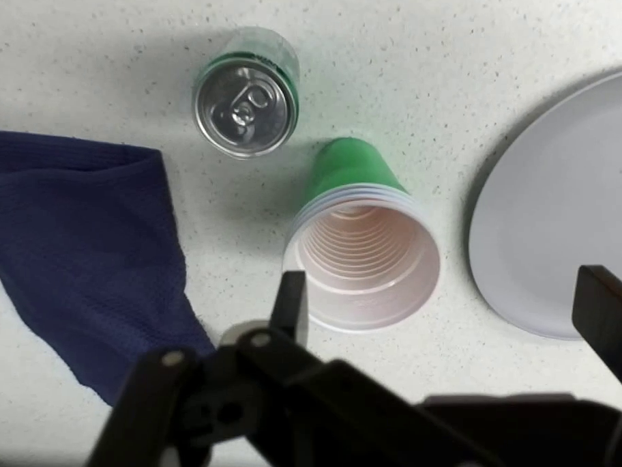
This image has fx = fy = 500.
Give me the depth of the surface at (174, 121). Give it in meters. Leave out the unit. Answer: 0.373
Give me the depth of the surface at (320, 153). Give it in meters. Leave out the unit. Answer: 0.378
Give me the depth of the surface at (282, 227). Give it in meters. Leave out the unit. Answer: 0.419
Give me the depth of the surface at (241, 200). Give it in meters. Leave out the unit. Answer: 0.407
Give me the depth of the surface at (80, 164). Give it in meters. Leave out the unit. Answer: 0.382
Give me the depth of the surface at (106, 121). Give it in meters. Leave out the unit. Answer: 0.374
